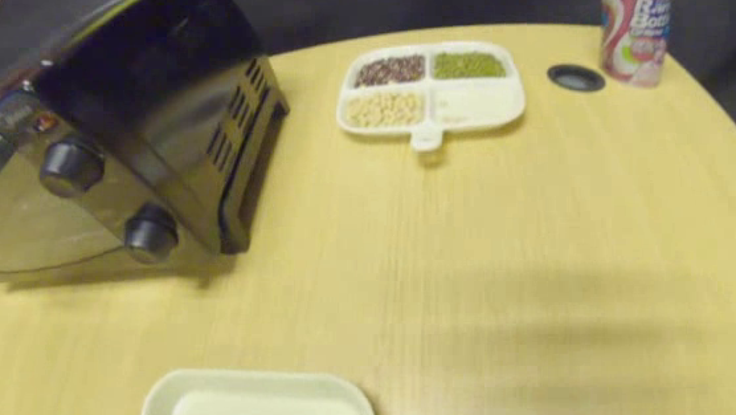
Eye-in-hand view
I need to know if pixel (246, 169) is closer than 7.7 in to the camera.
Nope

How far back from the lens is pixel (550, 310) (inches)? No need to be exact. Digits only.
9

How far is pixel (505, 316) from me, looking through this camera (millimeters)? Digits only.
222

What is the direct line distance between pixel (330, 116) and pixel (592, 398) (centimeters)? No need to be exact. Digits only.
33

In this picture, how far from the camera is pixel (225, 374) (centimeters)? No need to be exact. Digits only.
22

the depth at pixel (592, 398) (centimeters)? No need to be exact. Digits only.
18

